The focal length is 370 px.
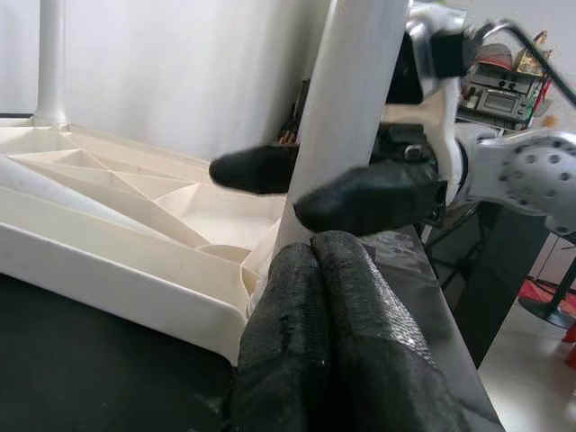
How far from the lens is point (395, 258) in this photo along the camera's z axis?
52.6 cm

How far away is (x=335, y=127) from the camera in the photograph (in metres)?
0.157

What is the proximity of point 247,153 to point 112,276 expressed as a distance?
110mm

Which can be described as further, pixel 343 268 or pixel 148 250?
pixel 148 250

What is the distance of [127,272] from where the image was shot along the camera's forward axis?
8.41 inches

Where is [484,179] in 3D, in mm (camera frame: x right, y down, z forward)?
(132, -22, 252)

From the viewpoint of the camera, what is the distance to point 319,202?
0.141m

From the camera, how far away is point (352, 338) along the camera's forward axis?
6.1 centimetres

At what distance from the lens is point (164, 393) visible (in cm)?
19.1

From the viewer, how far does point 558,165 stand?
24.0cm

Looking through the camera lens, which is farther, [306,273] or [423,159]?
[423,159]

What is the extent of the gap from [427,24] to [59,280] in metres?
0.257

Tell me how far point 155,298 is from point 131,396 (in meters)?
0.052

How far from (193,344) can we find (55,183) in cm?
16.4

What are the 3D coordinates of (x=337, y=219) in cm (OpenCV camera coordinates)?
(1.8, 0.3, 14.4)

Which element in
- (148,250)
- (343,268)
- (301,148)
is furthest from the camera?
(148,250)

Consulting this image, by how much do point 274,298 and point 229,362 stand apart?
16.9 centimetres

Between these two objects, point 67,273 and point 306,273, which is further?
point 67,273

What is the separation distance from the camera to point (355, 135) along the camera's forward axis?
0.517ft

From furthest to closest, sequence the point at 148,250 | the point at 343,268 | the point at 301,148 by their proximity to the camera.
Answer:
the point at 148,250 > the point at 301,148 > the point at 343,268

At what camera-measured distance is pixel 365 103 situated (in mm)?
154

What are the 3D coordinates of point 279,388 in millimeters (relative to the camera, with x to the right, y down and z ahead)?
(-2, 30, 62)

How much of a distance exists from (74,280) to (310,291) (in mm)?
211
